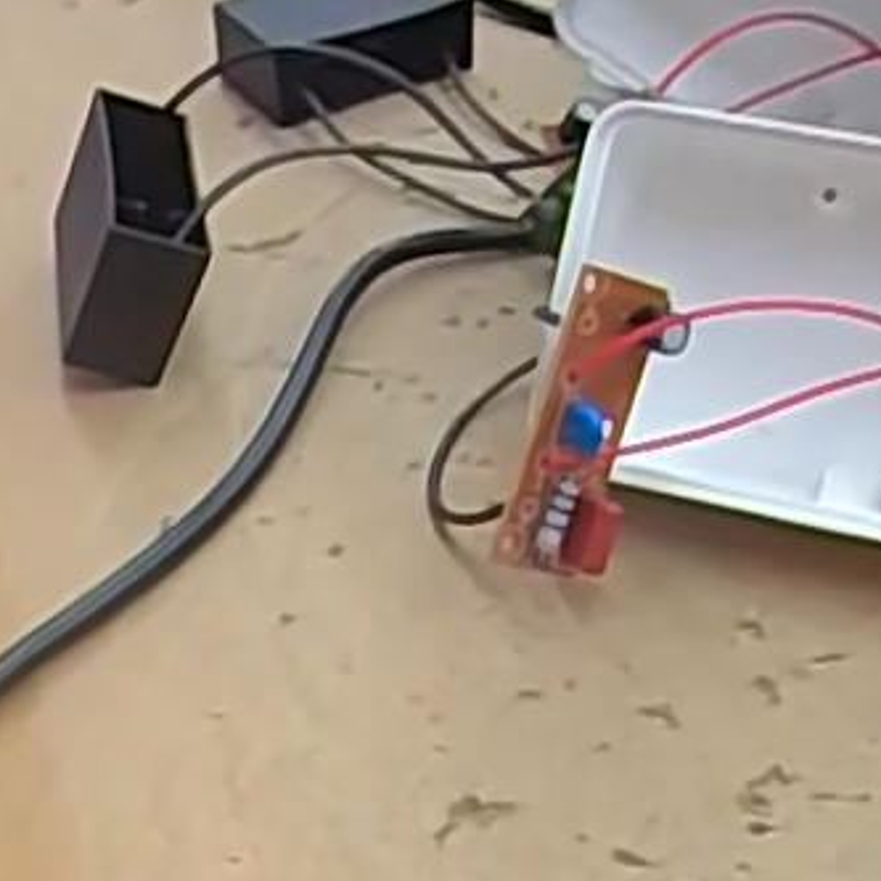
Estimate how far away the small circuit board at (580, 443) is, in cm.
25.7
